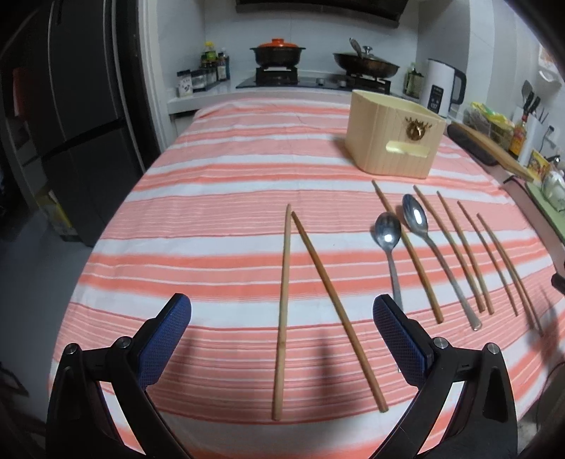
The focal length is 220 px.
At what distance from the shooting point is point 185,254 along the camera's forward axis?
0.732 feet

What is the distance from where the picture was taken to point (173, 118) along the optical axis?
0.668 m

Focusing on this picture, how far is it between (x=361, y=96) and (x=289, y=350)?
369 mm

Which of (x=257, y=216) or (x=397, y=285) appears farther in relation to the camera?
(x=257, y=216)

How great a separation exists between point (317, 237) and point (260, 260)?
0.069 meters

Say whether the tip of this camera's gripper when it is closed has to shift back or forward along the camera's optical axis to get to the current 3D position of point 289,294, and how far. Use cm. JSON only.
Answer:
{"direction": "forward", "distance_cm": 6.3}

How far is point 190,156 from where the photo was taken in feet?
1.270

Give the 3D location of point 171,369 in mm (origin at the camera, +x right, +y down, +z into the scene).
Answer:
(-89, 111, 137)

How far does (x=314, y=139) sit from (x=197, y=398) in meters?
0.467

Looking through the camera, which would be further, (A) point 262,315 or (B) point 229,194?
(B) point 229,194

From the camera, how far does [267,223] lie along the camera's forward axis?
0.257 m

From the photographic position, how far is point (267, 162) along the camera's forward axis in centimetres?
35.6

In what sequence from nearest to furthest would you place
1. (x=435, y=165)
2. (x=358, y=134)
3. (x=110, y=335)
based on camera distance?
(x=110, y=335), (x=358, y=134), (x=435, y=165)

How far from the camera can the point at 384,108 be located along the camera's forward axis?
0.258 m

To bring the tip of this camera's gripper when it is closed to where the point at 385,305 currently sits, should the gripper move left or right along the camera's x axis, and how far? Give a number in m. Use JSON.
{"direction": "right", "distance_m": 0.051}

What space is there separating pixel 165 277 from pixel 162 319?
5.46 inches

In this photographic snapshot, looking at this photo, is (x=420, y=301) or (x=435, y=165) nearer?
(x=420, y=301)

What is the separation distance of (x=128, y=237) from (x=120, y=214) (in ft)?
0.223

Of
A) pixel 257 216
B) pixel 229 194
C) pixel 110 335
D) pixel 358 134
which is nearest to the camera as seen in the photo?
pixel 110 335

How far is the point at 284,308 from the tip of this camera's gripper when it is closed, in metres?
0.060

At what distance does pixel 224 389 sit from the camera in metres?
0.131

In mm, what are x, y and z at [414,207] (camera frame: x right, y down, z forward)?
(178, -35, 251)

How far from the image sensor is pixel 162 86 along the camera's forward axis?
556mm

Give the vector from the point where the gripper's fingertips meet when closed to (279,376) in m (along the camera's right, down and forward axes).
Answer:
(-0.001, 0.073, 0.009)

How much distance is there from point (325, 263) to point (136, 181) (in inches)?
35.72

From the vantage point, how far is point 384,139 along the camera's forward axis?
29.3 centimetres

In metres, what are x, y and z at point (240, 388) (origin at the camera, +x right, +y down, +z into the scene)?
(-0.031, 0.117, 0.133)
